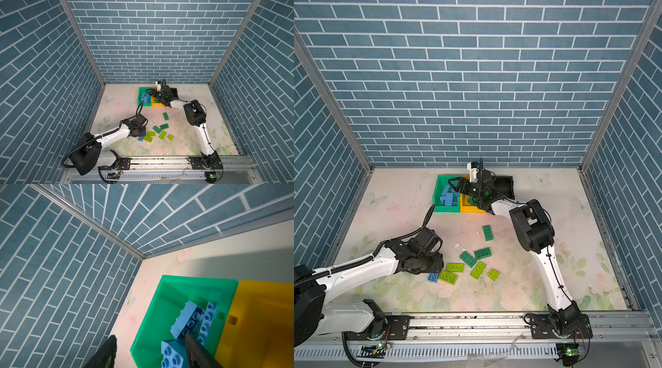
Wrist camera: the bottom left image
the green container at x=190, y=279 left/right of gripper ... right
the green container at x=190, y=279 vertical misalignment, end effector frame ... up by 25 mm
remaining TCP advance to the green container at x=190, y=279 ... 64 mm
